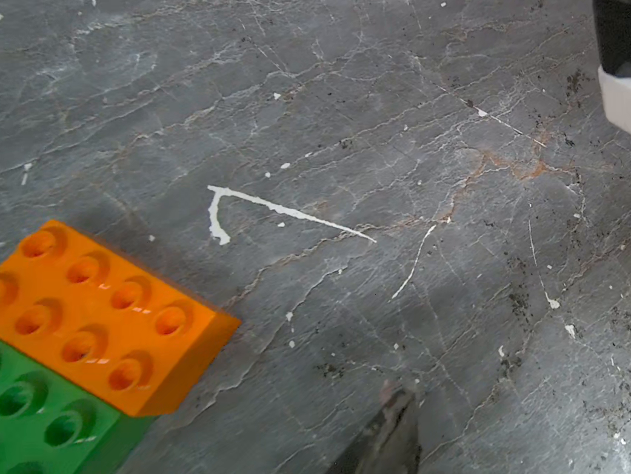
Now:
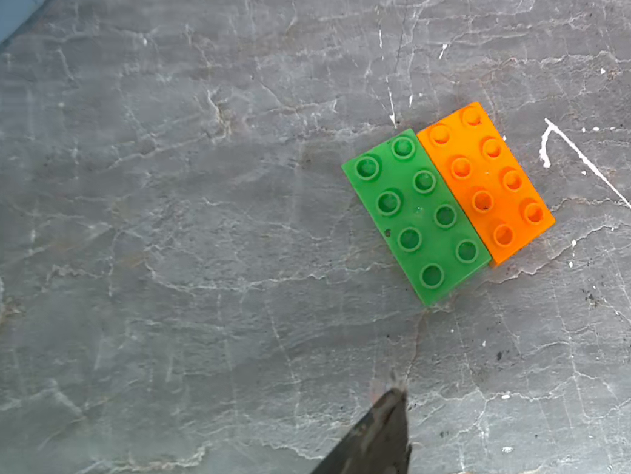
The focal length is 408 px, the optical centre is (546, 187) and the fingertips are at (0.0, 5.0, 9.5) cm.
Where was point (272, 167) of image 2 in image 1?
out of view
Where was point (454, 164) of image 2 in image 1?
[24, 319]
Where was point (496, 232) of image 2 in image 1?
[109, 377]
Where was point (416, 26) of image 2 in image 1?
out of view
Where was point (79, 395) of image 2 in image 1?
out of view
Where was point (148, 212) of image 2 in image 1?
out of view
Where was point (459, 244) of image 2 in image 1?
[45, 427]
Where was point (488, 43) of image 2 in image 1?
[97, 133]
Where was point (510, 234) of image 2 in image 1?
[132, 369]
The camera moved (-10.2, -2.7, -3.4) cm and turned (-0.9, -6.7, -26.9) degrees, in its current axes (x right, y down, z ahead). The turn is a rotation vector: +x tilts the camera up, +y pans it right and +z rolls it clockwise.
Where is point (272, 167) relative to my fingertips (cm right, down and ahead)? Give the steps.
In image 1: out of view, so can't triangulate
Estimated depth: about 17.5 cm
Right of the camera = (x - centre x) * depth / focal length = (272 - 546) * 17.5 / 408 = -11.8 cm
Down from the camera = (y - centre y) * depth / focal length = (167 - 187) * 17.5 / 408 = -0.9 cm
From the fingertips = (right, down, depth) - fingertips = (-11.8, -0.9, 17.5) - (0.0, 5.0, 9.5) = (-11.8, -5.9, 8.0) cm
Between the fingers? no
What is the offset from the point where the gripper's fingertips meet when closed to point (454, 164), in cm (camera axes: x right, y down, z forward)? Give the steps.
In image 1: (24, 319)
Lens distortion: small
Without the rotation = (24, 319) rotated by (0.9, 6.7, 26.9) degrees = (132, 88)
Shift in x = 132 - 454 = -322 px
Pixels from centre = 132 - 546 = -414 px
Depth = (focal length * move right - pixels from centre * move ahead) / shift = (408 * (-10.2) - (-414) * (-3.4)) / (-322) = (-4161.6 - 1407.6) / (-322) = -5569.2 / (-322) = 17.3 cm
Right of the camera = (x - centre x) * depth / focal length = (454 - 546) * 17.3 / 408 = -3.9 cm
Down from the camera = (y - centre y) * depth / focal length = (164 - 187) * 17.3 / 408 = -1.0 cm
From the fingertips = (right, down, depth) - fingertips = (-3.9, -1.0, 17.3) - (0.0, 5.0, 9.5) = (-3.9, -6.0, 7.8) cm
Between the fingers? no
